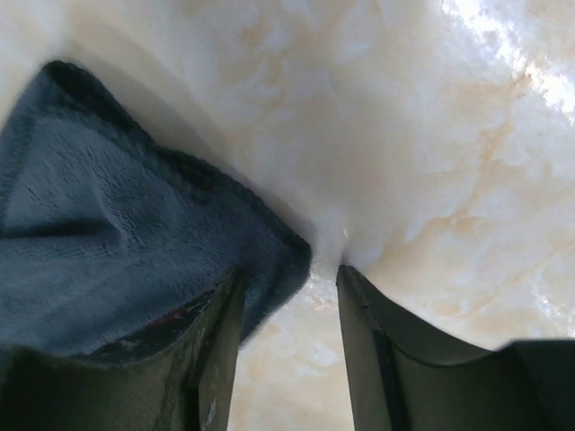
Range to the point at (492, 63) in centimetres? A rough figure will do.
around 11 cm
Between the point at (242, 132) and the point at (570, 343), which is at greater depth?
the point at (242, 132)
For my depth test, please say which of the point at (243, 95) and the point at (49, 304) is the farther object.
the point at (49, 304)
